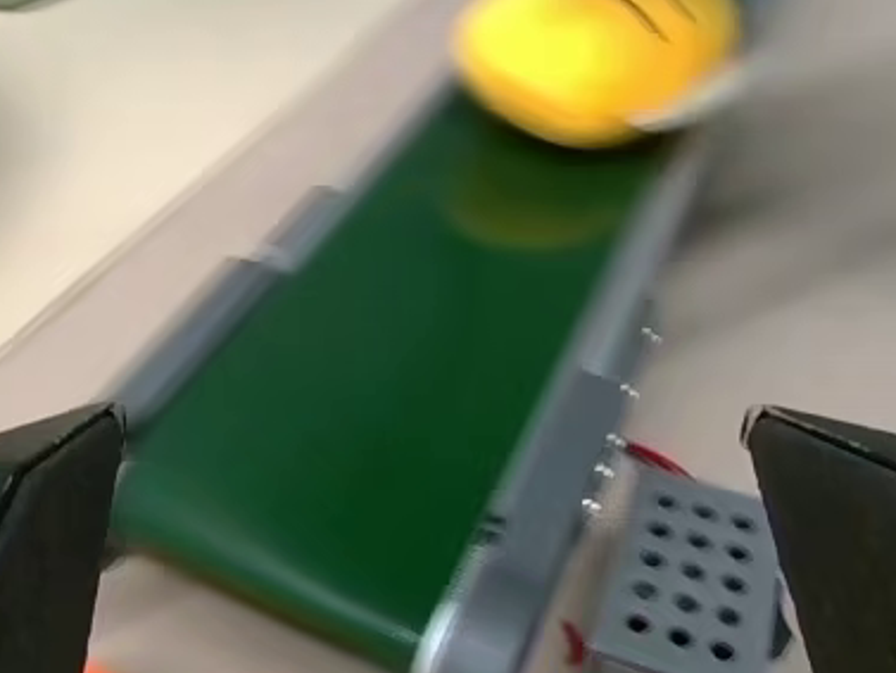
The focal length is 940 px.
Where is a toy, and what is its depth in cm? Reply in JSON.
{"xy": [604, 43], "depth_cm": 27.9}
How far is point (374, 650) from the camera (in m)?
0.184
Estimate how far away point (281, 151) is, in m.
0.426
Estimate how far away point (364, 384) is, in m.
0.228
